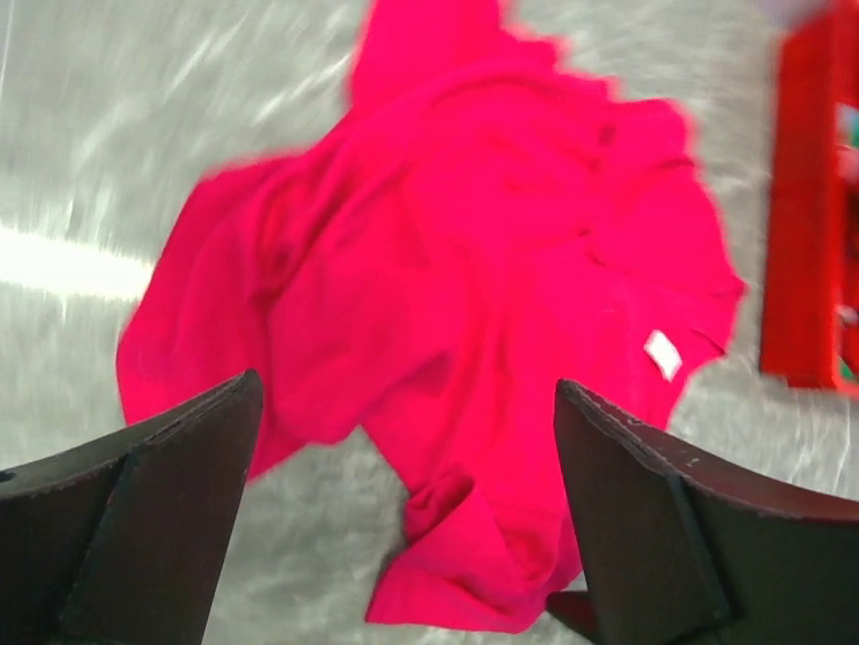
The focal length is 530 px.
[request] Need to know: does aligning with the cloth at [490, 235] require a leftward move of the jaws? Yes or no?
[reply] No
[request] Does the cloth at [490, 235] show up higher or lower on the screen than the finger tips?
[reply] The cloth at [490, 235] is higher in the photo.
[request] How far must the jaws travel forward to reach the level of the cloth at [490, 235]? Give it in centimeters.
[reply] Moving straight along its axis, the tool tip reaches the level of the cloth at [490, 235] after 21.9 cm.
